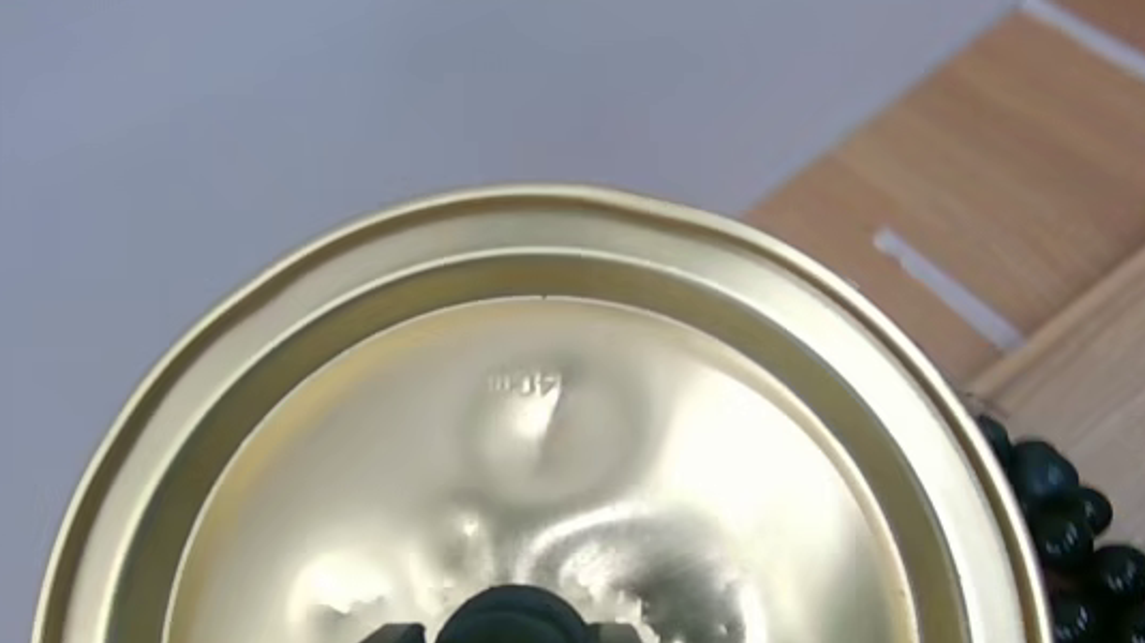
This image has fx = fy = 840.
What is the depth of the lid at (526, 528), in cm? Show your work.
Actual span: about 16.8 cm
Endpoints: (88, 475), (1041, 592)
Span in pixels = sqrt((1041 - 88)^2 + (592 - 475)^2) = 960 px
Distance from the camera = focal length * actual span / span in pixels = 840 * 16.8 / 960 = 14.7 cm
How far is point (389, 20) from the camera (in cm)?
24.3
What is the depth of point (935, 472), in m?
0.14
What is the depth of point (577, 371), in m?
0.16
